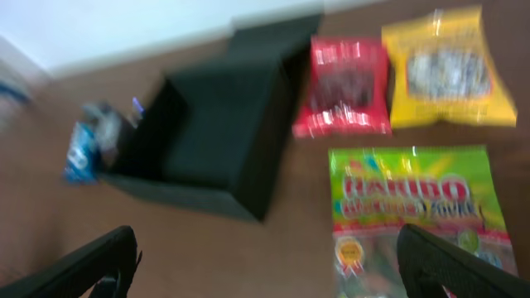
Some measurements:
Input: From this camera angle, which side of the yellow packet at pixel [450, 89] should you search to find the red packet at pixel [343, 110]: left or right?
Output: left
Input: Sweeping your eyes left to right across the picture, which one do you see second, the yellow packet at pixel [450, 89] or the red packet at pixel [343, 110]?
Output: the yellow packet
